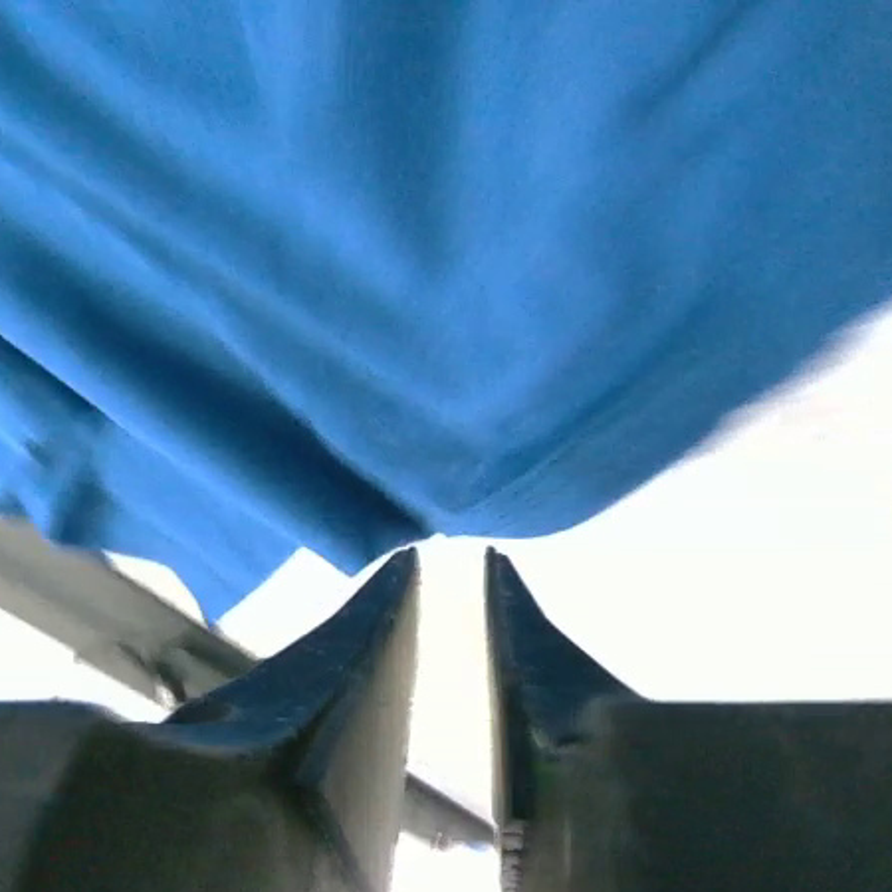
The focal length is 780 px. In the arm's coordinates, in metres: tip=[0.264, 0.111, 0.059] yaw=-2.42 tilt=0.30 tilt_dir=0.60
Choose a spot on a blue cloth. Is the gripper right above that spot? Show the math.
Blue cloth: at (349, 278)
Going straight down, the gripper lands at: (509, 421)
Error right in the image ≈ -0.037 m
Error up in the image ≈ 0.030 m
Image right, in the arm's axes = (cos(yaw), sin(yaw)) = (cos(-2.42), sin(-2.42)) = (-0.751, -0.661)
Image up, in the arm's axes = (-sin(yaw), cos(yaw)) = (0.661, -0.751)
Move = error right × image right + error up × image up = -0.037 × (-0.751, -0.661) + 0.030 × (0.661, -0.751) = (0.048, 0.002) m
Target = tip + move = (0.264, 0.111) + (0.048, 0.002) = (0.312, 0.113) m
Distance to move = √(0.048² + 0.002²) = 0.048 m
Lined up (within 0.02 m)? 0.048 ≥ 0.02, so no
